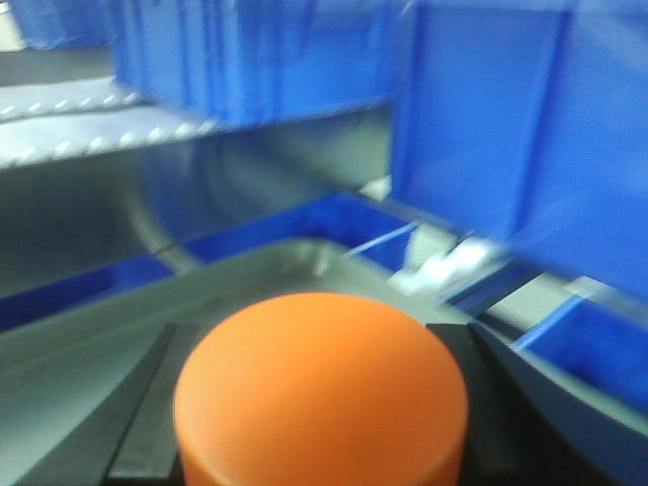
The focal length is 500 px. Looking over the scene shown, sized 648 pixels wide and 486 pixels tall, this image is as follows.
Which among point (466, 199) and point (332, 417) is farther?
point (466, 199)

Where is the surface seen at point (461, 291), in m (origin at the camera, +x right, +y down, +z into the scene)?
(0.091, 0.043, 0.335)

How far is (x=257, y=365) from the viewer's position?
80mm

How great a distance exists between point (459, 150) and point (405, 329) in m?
0.305

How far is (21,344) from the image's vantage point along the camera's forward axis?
24.5 centimetres

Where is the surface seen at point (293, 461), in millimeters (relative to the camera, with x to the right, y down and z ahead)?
(-4, 30, 65)

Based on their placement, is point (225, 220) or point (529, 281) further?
point (225, 220)

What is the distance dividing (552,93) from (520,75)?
0.024m

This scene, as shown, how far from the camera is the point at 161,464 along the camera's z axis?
0.238 feet

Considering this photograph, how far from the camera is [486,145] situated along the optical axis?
0.355 m

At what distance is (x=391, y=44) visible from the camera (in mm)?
703

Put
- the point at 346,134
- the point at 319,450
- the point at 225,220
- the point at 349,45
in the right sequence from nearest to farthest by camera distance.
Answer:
the point at 319,450 < the point at 225,220 < the point at 346,134 < the point at 349,45

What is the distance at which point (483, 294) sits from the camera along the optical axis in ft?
1.145

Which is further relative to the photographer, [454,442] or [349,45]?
[349,45]

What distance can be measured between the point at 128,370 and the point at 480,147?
0.268 metres

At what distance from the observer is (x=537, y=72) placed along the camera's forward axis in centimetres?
31.3

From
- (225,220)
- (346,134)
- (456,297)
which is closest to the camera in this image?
(456,297)

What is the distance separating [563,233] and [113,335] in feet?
0.928

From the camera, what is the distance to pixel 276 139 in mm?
470

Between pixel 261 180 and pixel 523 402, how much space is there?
411 millimetres

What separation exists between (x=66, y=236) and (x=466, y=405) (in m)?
0.357

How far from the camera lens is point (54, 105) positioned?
0.708 m

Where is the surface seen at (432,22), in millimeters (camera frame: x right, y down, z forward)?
(76, -144, 355)
